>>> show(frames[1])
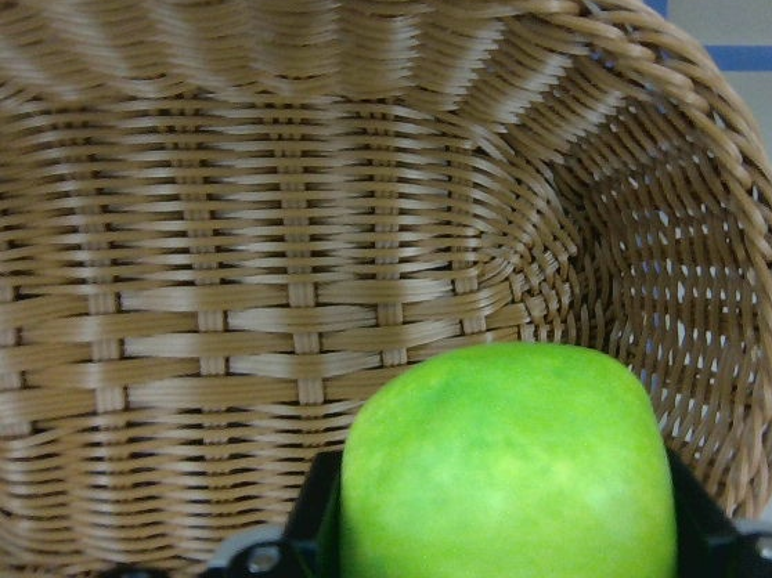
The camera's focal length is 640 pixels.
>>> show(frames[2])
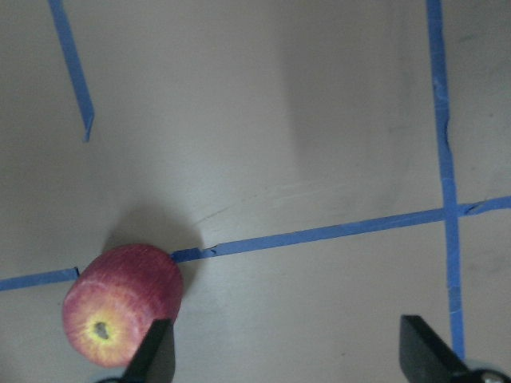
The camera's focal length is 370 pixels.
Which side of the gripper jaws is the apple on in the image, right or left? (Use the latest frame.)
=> Left
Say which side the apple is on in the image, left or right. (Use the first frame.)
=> Right
